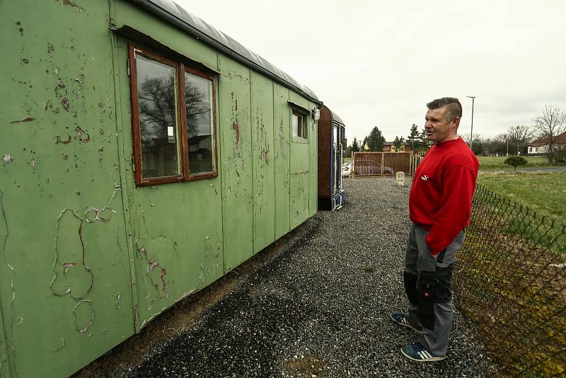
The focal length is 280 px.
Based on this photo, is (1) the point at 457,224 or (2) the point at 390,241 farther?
(2) the point at 390,241

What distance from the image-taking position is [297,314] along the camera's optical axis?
300cm

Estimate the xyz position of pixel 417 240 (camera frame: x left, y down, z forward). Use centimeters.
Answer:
(-110, 42, 226)

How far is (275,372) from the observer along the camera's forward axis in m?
2.19

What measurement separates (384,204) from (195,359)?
26.8 ft

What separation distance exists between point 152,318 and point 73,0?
2.45 meters

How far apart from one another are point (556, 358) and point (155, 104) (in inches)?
149

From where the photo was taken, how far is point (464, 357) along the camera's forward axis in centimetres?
228

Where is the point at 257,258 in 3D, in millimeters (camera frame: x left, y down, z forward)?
(423, 1161, 4676)

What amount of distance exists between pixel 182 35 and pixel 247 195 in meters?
2.02

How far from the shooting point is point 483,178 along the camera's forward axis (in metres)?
16.0

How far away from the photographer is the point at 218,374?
2.17 m

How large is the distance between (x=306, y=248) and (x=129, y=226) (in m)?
3.44

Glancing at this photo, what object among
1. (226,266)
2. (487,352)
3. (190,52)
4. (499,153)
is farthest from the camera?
(499,153)

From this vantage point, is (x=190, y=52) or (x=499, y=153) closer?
(x=190, y=52)

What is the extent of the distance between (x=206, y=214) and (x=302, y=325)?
153cm

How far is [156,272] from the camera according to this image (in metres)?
2.47

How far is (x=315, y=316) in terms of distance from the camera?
116 inches

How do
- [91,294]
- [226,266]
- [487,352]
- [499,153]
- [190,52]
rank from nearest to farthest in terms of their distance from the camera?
[91,294]
[487,352]
[190,52]
[226,266]
[499,153]

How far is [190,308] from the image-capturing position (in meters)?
3.09

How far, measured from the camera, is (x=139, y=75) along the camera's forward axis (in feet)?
7.36

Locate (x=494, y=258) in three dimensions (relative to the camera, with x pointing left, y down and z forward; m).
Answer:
(-3.24, 1.07, 4.25)

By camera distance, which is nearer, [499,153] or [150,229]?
[150,229]
